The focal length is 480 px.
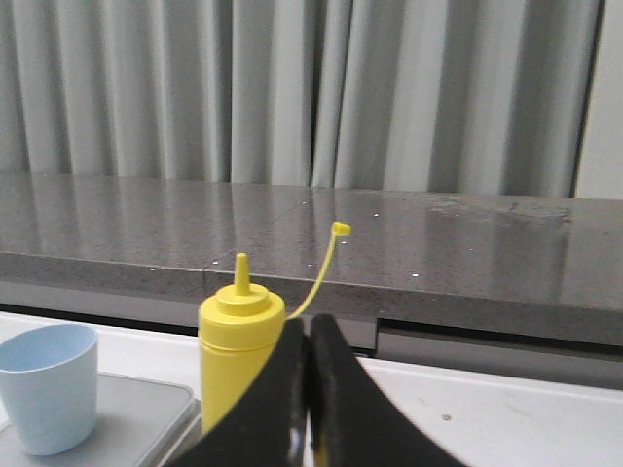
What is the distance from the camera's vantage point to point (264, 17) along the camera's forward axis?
46.65 inches

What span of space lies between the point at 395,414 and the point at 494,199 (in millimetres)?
1046

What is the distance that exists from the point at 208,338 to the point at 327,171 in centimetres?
90.1

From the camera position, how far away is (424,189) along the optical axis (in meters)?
1.157

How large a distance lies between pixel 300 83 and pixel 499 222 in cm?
58.1

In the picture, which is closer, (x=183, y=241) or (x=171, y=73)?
(x=183, y=241)

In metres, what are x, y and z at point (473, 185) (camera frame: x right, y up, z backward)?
(0.400, 0.090, -1.164)

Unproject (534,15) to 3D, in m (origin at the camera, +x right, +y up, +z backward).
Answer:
(0.482, 0.442, -1.030)

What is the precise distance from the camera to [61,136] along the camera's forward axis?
1.434 metres

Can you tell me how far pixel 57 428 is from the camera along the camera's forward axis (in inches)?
14.45

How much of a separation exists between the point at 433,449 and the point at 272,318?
0.271m

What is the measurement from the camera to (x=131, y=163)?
53.47 inches

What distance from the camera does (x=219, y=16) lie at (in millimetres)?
1185

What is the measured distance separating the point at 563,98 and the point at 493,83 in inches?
5.92

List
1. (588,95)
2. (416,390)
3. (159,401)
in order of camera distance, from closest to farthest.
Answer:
(159,401), (416,390), (588,95)

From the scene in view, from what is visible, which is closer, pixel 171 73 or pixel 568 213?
pixel 568 213

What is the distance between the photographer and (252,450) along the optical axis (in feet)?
0.209

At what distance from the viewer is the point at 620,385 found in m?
0.529

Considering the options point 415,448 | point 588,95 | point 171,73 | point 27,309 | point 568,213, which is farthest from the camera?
point 171,73

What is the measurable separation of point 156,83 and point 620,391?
3.977ft

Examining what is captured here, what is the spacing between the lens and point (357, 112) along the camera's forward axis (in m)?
1.155

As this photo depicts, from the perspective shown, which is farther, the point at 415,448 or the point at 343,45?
the point at 343,45

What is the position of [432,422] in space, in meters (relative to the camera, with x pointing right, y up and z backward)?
(0.122, -0.197, -0.476)
